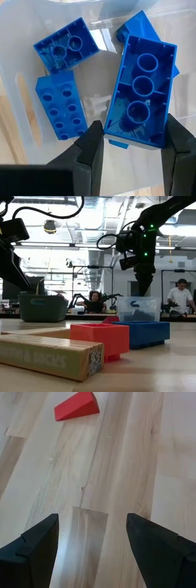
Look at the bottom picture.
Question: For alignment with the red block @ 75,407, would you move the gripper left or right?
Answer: The answer is left.

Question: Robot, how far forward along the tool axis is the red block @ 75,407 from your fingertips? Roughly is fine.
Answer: 18 cm or so.

